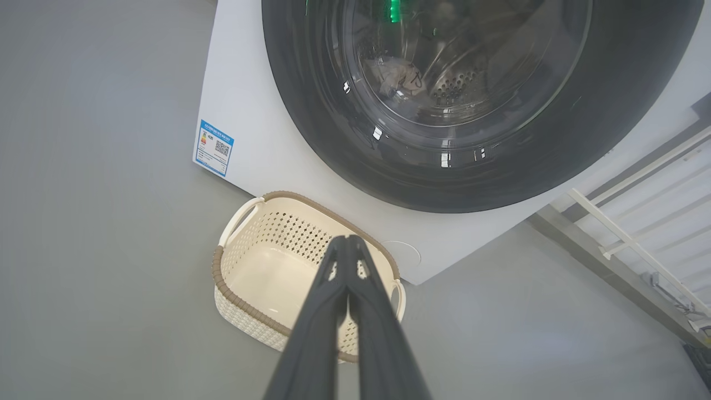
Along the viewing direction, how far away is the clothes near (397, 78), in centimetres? It's roughly 40.6 cm from the lens.
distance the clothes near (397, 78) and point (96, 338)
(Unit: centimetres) About 53.8 cm, straight-line.
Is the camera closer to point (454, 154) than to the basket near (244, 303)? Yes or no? no
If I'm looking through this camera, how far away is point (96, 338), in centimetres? Around 33.2 cm.
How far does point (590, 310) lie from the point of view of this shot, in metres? Roughly 1.073 m from the viewpoint.
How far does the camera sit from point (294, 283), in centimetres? That's 53.5 cm.
